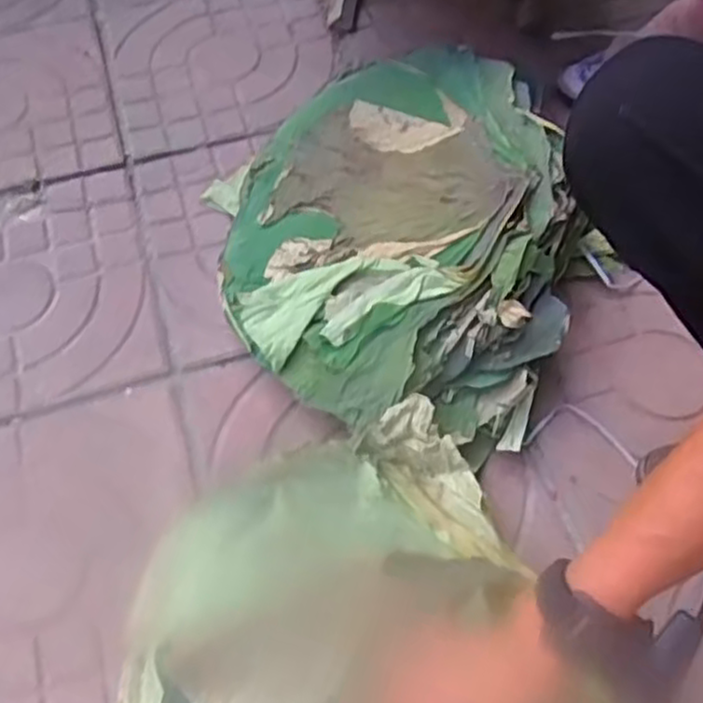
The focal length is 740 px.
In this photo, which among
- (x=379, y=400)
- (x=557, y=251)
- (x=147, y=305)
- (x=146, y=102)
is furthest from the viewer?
(x=146, y=102)

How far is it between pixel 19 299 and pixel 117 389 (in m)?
0.162

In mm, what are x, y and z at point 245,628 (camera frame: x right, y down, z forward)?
(-82, 215, 576)

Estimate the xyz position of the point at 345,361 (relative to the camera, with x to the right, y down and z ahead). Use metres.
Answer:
(-0.005, 0.009, 0.673)

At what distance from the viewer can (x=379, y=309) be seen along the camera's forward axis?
681 mm

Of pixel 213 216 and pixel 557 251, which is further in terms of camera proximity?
pixel 213 216

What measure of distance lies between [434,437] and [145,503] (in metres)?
0.277

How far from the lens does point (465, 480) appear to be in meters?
0.641

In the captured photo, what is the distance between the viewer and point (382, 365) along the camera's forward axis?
25.73 inches

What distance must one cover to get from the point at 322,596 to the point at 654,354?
414 mm

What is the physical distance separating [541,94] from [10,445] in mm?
715

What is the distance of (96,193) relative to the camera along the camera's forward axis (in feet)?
2.861

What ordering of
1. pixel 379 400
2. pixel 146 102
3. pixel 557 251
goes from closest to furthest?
pixel 379 400 → pixel 557 251 → pixel 146 102

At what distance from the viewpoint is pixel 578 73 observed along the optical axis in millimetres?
905

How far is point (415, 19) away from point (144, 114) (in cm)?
38.8

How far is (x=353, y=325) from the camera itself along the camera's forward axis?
0.678 m

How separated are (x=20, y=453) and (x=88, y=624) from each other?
0.572ft

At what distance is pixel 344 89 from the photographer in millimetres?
837

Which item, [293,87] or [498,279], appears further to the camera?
[293,87]

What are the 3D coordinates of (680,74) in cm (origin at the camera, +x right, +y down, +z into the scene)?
(18.6, -15.7, 42.2)

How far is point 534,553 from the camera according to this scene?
0.660m

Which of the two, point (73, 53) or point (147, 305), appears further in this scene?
point (73, 53)

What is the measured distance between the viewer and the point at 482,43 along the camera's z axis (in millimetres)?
1020
